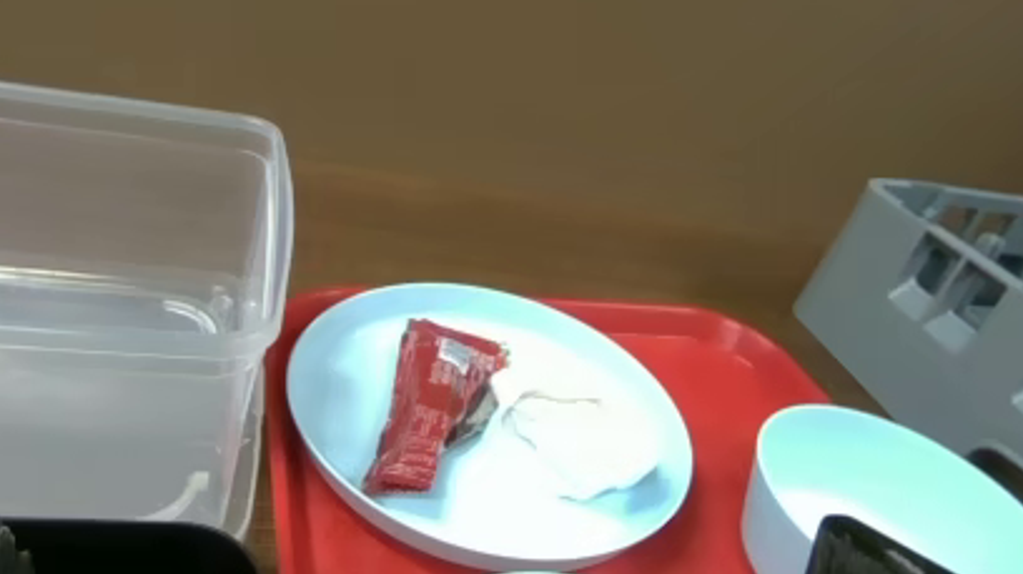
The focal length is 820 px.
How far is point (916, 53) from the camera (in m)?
0.62
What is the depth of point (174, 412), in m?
0.25
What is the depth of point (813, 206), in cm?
67.9
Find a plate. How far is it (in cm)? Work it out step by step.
Pixel: (492, 520)
Edge pixels: (289, 363), (686, 496)
Apparent size = sqrt((686 - 289)^2 + (496 - 363)^2) = 419 px
Physical size: about 18.1 cm
Distance from the camera = focal length * physical size / apparent size = 820 * 18.1 / 419 = 35.4 cm
